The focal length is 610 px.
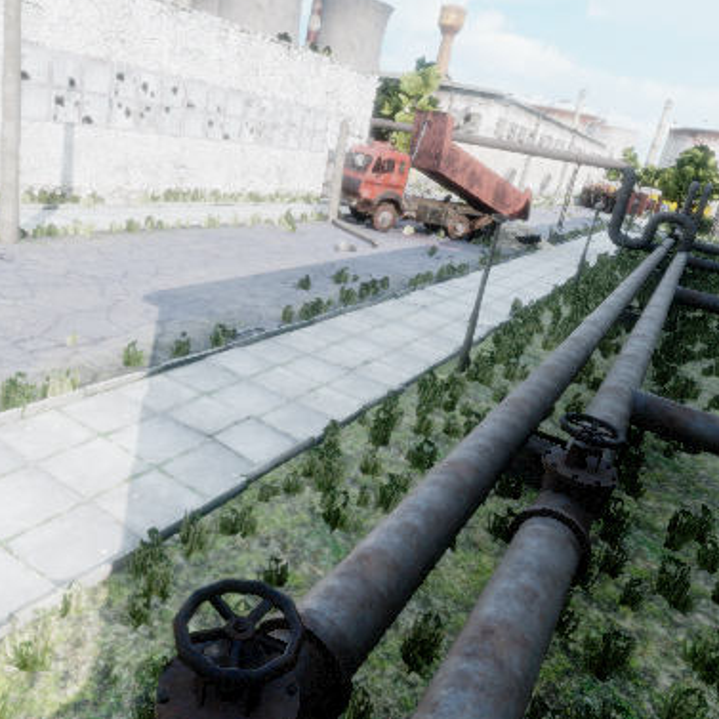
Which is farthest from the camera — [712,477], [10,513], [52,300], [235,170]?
[235,170]

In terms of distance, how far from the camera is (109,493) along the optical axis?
693 cm

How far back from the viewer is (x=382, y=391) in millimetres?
11195

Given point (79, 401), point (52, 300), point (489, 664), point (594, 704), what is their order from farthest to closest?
point (52, 300), point (79, 401), point (594, 704), point (489, 664)

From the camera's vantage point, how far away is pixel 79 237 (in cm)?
1730

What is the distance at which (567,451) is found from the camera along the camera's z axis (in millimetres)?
6826

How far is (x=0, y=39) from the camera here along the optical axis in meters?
18.4

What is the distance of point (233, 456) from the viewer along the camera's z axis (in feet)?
26.8

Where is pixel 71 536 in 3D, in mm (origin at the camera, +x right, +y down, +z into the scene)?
(-2935, 1788, 6171)

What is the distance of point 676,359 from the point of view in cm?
1677

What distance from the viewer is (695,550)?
843 cm

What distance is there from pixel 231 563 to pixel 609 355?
41.0 ft

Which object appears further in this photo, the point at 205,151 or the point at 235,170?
the point at 235,170

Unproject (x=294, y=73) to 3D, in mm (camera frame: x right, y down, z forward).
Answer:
(-3513, -15387, 31654)

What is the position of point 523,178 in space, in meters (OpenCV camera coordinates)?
(15.29, -17.14, 57.26)

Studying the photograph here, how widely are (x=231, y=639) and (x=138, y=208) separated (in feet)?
74.8

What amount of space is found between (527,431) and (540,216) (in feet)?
168

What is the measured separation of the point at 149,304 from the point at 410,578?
1002 cm

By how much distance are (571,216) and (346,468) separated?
2331 inches

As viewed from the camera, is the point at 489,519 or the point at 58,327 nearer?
the point at 489,519

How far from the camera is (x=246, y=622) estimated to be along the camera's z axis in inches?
124

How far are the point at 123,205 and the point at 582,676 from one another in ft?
72.1
